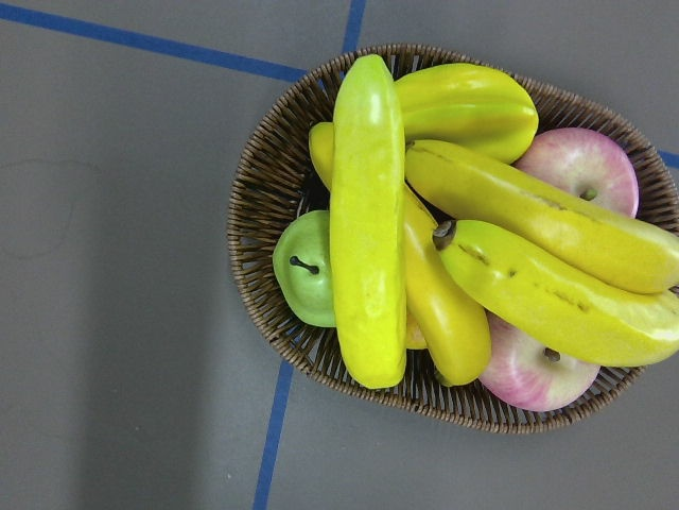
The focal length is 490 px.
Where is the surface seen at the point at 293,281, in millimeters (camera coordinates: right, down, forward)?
(-27, 16, 289)

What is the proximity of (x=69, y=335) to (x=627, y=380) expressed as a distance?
0.387 metres

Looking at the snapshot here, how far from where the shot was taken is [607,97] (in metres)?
0.362

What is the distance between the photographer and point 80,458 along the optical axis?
1.173ft

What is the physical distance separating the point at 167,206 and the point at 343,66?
0.155 metres

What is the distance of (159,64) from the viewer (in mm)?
338

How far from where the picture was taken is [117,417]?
357 millimetres

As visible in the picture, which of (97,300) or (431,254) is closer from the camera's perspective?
(431,254)

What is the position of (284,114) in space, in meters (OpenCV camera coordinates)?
(-0.035, -0.089, 0.312)

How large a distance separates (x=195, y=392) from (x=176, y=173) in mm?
159

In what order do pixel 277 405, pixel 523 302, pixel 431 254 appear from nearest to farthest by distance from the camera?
pixel 523 302, pixel 431 254, pixel 277 405

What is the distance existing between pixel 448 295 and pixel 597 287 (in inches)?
2.90

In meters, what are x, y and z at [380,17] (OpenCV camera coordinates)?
(0.029, -0.167, 0.346)

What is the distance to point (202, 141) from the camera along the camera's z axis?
345mm

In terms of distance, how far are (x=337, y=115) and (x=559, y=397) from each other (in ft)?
0.690

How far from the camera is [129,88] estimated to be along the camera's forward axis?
33.8cm

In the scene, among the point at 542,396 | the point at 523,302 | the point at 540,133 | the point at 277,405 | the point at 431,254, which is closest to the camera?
the point at 523,302

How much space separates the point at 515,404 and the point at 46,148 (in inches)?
13.91

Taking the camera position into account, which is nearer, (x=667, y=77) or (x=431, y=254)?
(x=431, y=254)

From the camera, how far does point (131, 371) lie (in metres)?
0.355

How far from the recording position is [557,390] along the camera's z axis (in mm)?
291

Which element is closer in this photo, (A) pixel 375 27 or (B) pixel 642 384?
(A) pixel 375 27

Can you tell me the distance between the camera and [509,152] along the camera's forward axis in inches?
11.53
